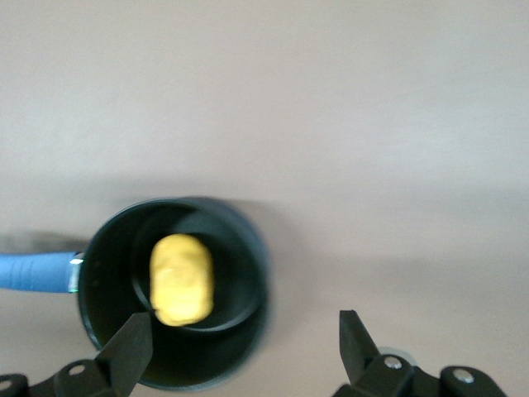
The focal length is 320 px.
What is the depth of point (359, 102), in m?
0.320
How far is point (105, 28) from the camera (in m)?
0.329
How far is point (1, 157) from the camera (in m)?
0.351
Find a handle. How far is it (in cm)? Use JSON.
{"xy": [52, 272], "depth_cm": 27.2}
